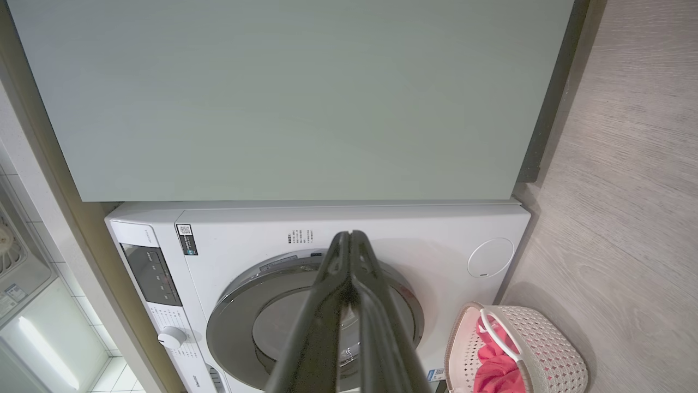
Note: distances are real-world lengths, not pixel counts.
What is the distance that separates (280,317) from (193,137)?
0.42 metres

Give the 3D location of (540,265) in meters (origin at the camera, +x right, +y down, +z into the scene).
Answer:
(0.426, 0.102, 0.592)

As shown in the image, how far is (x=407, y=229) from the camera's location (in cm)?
54.3

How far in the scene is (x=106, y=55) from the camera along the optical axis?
13.88 inches

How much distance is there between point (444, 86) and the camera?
43.6 cm

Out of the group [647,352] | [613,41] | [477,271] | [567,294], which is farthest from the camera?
[477,271]

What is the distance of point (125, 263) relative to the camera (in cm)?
51.7

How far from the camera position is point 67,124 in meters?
0.38

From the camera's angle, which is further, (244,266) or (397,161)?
(244,266)

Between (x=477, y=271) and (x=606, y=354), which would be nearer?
(x=606, y=354)

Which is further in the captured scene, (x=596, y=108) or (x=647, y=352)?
(x=596, y=108)

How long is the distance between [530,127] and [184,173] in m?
0.62

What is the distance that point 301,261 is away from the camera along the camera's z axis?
508 mm

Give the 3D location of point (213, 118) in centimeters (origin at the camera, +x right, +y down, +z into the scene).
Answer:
(-21.5, -15.8, 41.2)

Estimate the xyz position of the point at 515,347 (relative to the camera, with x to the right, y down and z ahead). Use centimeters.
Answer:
(31.0, 24.1, 49.5)

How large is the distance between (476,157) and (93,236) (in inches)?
27.61

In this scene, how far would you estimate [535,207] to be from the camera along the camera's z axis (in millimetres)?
604

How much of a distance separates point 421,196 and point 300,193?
233 millimetres

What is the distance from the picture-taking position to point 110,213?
480 millimetres

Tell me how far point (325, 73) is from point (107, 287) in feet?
1.76

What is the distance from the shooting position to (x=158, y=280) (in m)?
0.54

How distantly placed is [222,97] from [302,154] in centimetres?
14.6

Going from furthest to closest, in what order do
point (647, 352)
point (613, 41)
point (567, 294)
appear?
point (567, 294)
point (613, 41)
point (647, 352)
